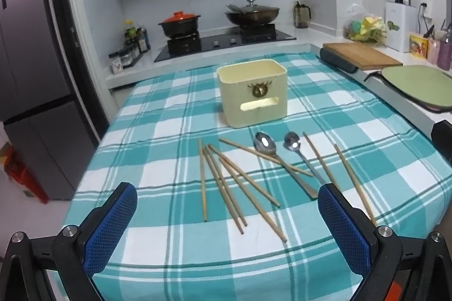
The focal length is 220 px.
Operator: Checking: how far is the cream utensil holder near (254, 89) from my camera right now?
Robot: Around 48.2 centimeters.
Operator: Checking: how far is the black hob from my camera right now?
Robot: Around 114.2 centimeters.
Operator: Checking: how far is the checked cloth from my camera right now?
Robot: Around 24.9 centimeters.
